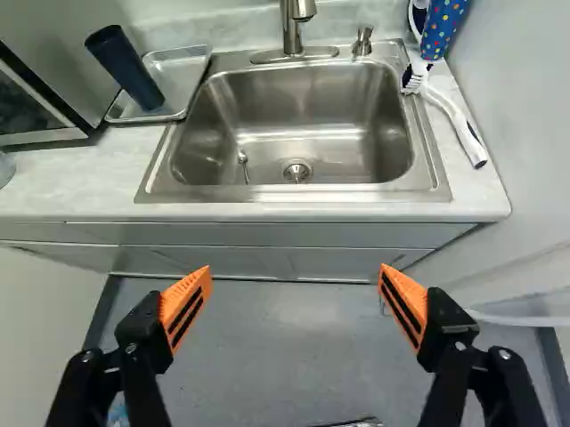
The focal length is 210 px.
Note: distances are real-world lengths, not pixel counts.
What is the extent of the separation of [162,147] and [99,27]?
35.8 centimetres

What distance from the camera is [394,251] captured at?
59.0 centimetres

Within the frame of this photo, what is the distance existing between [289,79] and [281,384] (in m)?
1.261

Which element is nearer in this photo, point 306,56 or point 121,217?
point 121,217

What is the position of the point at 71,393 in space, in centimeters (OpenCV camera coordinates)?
(-9.2, 7.1, 8.4)

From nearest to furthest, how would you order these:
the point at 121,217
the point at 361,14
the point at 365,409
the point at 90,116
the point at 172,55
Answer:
the point at 121,217 → the point at 90,116 → the point at 361,14 → the point at 172,55 → the point at 365,409

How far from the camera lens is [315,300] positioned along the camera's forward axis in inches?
45.64

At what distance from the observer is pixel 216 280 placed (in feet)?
4.060

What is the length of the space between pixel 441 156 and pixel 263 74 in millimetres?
533

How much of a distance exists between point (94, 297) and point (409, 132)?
1662 mm

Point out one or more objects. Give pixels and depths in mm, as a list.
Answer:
- sink [304,107]: 706 mm
- bench [80,182]: 500 mm
- metal tray [193,80]: 622 mm
- dark blue cup [125,67]: 479 mm

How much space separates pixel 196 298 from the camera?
158 millimetres

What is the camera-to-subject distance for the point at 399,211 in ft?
1.272

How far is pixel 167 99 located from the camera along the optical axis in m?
0.600

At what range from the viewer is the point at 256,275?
1.043 metres

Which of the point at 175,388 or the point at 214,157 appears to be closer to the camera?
the point at 214,157

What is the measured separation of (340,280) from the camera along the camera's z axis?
1.065 meters

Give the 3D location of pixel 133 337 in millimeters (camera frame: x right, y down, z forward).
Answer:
(-79, 57, 104)
